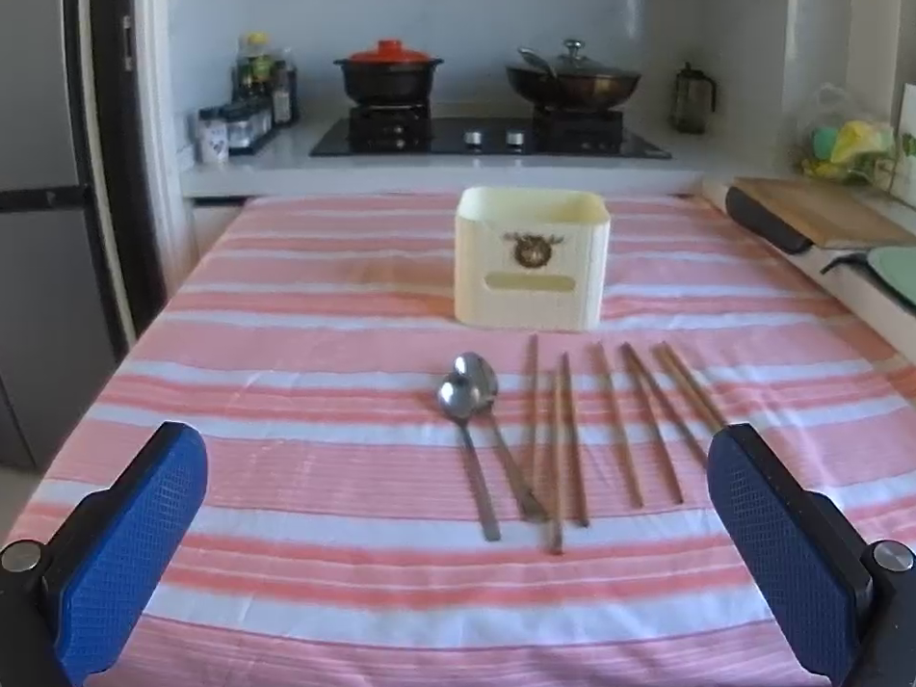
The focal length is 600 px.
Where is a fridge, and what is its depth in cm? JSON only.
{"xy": [3, 296], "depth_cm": 106.2}
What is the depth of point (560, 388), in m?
0.536
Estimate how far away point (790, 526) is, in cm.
7.5
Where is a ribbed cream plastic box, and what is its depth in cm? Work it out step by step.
Position in the image: (527, 249)
Edge pixels: (455, 255), (605, 262)
Apparent size = √((605 − 455)² + (262 − 255)²) = 150 px
Real size ≈ 15.7 cm
Distance = focal length × real size / apparent size = 600 × 15.7 / 150 = 62.8 cm
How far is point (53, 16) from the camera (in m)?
0.856
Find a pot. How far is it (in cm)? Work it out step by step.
Position in the image: (393, 74)
Edge pixels: (342, 72), (432, 72)
Apparent size = 432 − 342 = 90 px
Real size ≈ 20.1 cm
Distance = focal length × real size / apparent size = 600 × 20.1 / 90 = 134.0 cm
